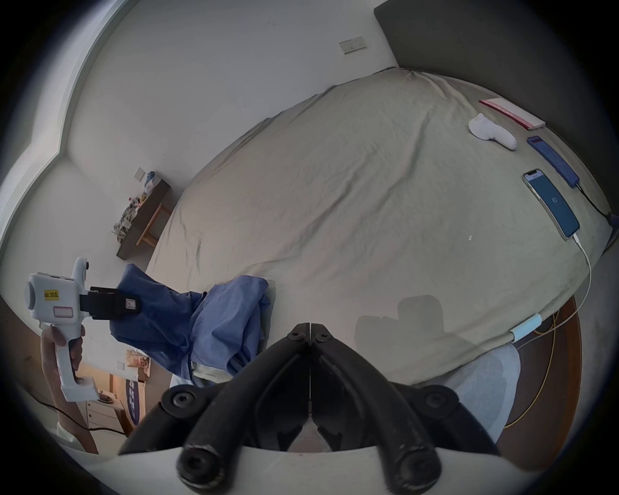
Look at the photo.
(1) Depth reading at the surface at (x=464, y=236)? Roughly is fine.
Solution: 191 mm
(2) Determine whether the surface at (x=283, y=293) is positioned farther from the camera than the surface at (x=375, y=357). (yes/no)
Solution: yes
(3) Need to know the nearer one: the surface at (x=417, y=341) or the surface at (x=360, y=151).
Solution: the surface at (x=417, y=341)
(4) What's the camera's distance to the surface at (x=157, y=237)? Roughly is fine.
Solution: 1309 mm
